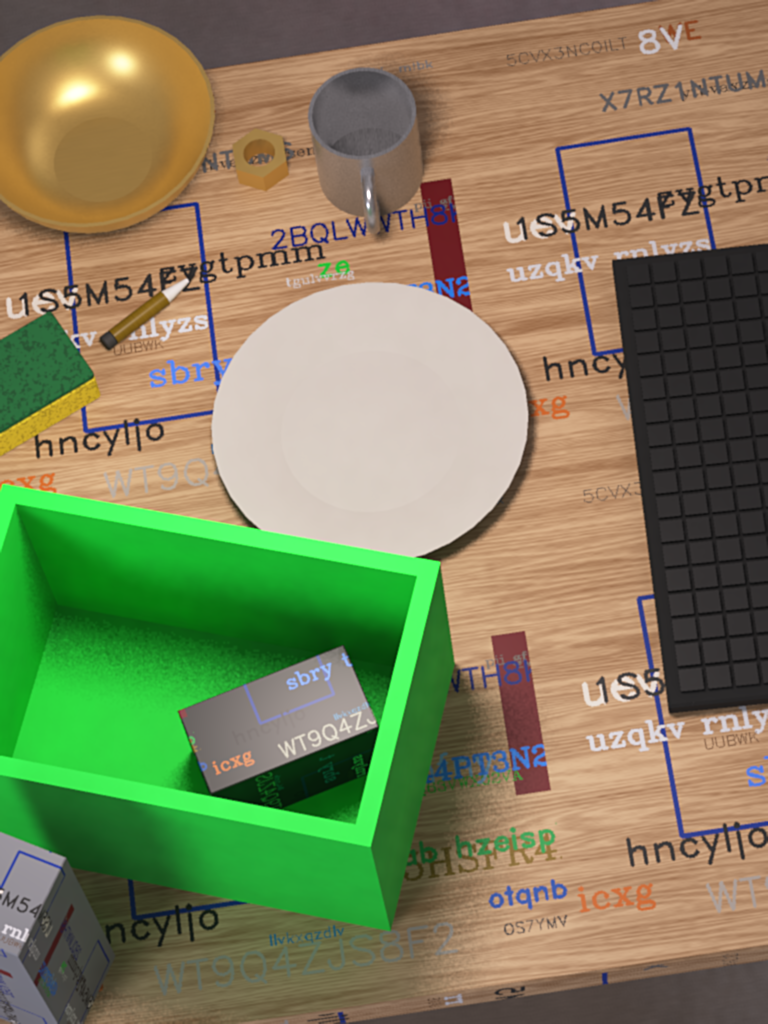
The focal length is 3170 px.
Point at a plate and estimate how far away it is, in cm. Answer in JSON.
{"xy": [370, 419], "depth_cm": 230.3}
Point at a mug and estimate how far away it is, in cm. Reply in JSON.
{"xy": [366, 143], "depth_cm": 240.5}
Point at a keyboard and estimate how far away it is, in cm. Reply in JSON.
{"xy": [702, 463], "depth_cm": 225.6}
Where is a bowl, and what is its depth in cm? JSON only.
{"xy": [100, 123], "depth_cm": 243.1}
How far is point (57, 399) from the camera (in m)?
2.298
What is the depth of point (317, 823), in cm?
199.5
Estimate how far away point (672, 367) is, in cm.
228.8
